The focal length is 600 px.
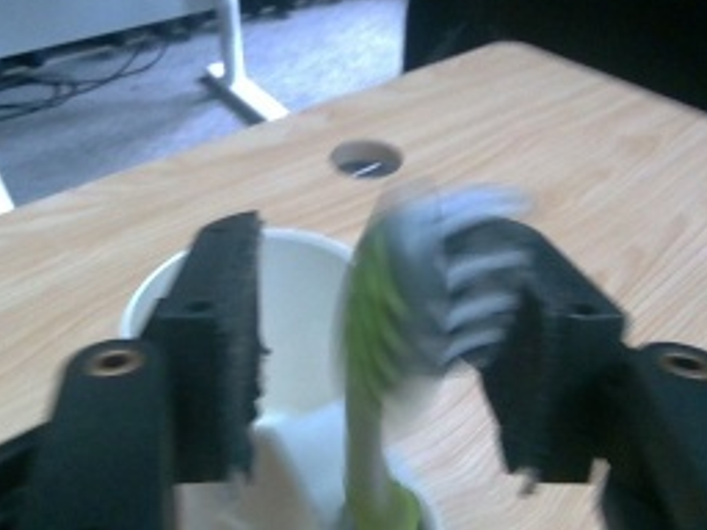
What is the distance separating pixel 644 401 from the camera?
0.227 feet

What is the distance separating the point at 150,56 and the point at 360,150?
5.984 feet

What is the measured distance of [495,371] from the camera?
95mm

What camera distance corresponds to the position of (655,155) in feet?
1.409

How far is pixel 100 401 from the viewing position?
6.3cm

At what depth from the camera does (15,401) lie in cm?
25.2

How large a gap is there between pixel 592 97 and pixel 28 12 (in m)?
1.372

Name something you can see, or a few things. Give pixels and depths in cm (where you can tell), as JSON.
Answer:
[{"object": "green toothbrush", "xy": [374, 371]}, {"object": "cup", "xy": [296, 316], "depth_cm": 21.1}]

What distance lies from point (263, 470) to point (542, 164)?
0.330 m

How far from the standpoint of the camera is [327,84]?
1.865 metres

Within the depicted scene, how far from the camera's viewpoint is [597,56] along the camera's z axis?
129.3 cm

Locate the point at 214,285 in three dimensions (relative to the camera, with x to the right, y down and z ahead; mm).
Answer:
(-20, 3, 83)

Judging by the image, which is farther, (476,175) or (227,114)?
(227,114)

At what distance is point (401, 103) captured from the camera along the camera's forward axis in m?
0.474

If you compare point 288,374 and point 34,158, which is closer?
point 288,374

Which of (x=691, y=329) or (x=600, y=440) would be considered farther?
(x=691, y=329)

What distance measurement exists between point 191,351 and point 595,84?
517mm

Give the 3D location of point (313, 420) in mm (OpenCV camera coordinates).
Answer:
(-10, 37, 142)
